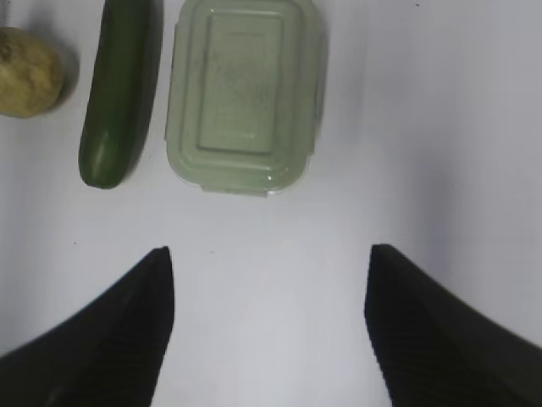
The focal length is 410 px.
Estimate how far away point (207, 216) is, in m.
0.340
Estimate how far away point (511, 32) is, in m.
0.318
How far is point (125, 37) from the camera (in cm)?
31.5
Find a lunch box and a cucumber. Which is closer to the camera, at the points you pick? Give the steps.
Lunch box: at (245, 93), depth ≈ 28.1 cm
Cucumber: at (119, 88), depth ≈ 31.3 cm
Compare the depths: 28.1 < 31.3
Answer: lunch box
